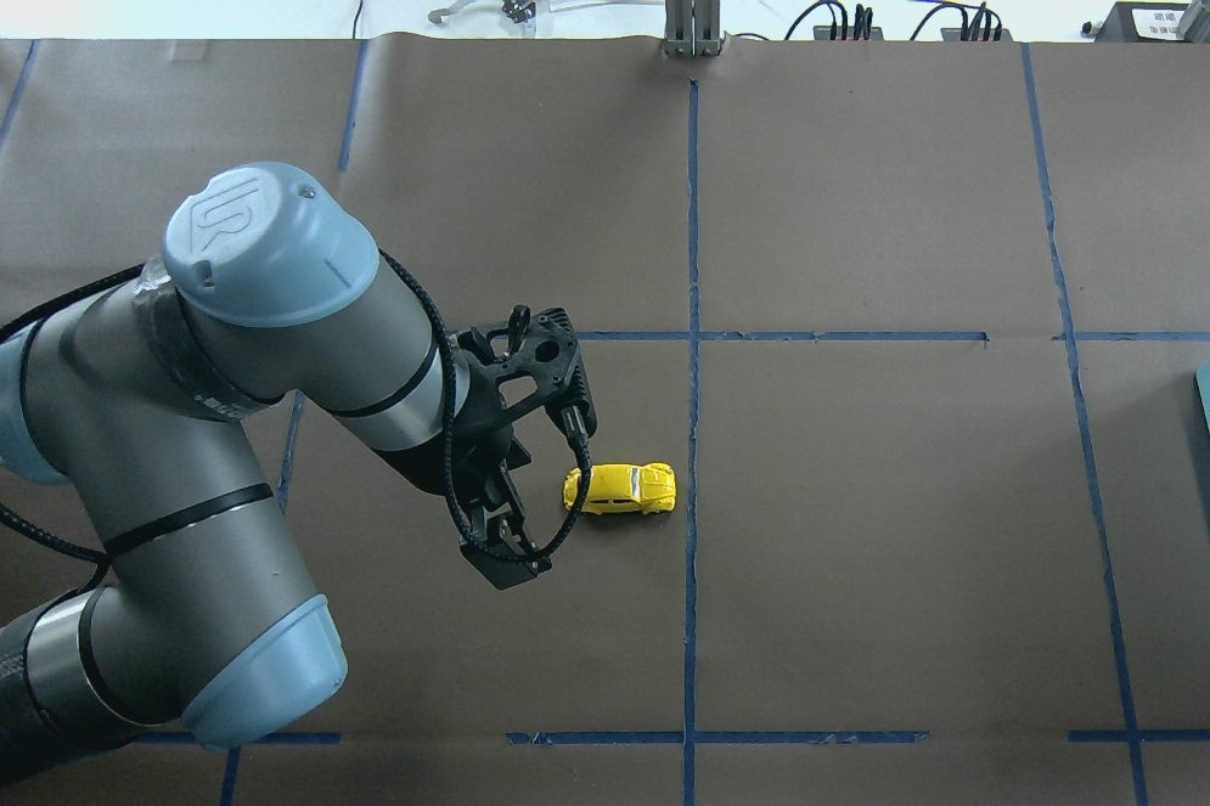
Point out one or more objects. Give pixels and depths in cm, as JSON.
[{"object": "black cables on power strip", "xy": [988, 27], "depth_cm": 112.9}]
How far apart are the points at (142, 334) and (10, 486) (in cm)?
66.1
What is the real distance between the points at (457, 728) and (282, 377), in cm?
47.9
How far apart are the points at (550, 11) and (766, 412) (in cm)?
71.8
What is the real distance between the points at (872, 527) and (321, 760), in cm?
54.2
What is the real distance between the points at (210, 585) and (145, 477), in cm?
5.3
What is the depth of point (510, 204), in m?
0.953
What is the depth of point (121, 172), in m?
0.971
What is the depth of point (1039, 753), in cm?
75.6
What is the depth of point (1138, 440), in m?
0.859
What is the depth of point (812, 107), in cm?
100.5
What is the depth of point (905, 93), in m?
1.017
